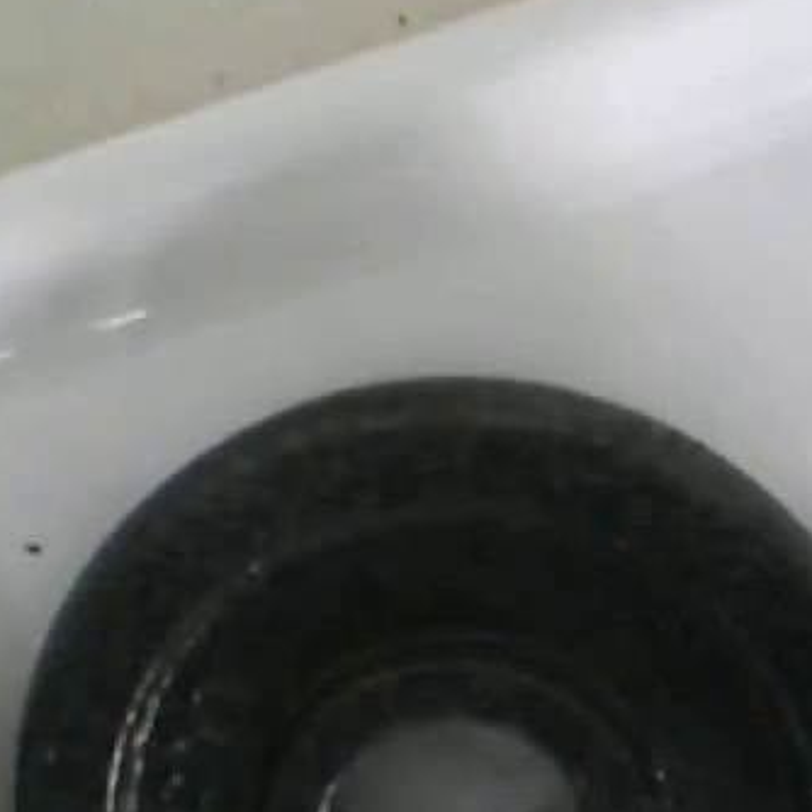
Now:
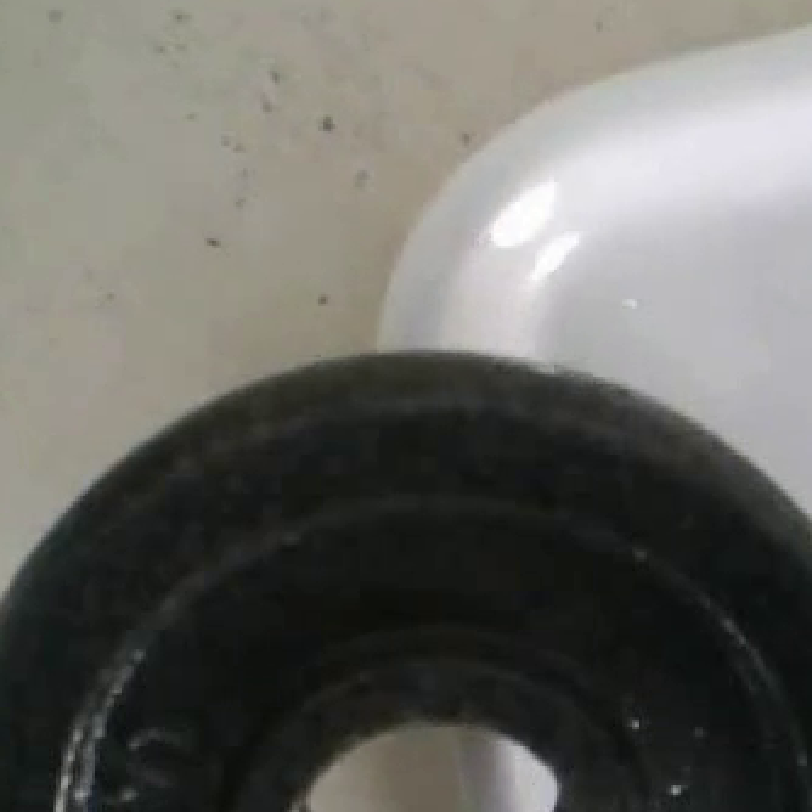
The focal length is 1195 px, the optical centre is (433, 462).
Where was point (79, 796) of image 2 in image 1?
moved
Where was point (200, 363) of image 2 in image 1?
out of view
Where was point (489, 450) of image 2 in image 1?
moved
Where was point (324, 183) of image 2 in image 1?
out of view
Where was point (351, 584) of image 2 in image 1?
moved
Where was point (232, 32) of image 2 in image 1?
out of view
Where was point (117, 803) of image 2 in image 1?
moved
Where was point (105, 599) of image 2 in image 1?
moved
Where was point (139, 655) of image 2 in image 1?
moved
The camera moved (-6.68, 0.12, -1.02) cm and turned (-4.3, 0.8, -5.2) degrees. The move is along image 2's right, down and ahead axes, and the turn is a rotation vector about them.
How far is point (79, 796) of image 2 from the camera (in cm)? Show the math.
In image 1: it moved, so can't triangulate
Depth ≈ 9.7 cm
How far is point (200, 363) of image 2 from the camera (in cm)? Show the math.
In image 1: out of view, so can't triangulate
Depth ≈ 14.6 cm
